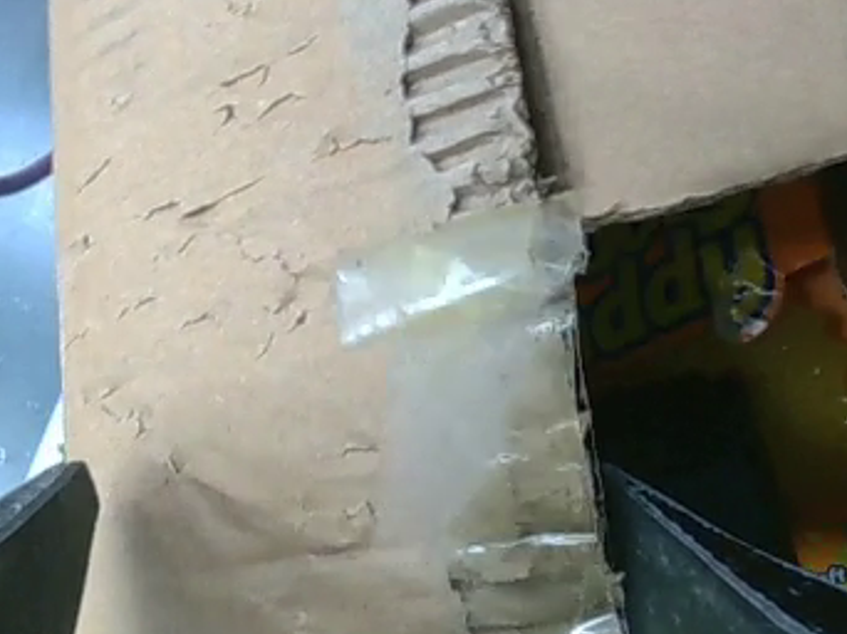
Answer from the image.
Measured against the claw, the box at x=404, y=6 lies right.
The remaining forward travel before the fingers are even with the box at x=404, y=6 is 5.5 centimeters.
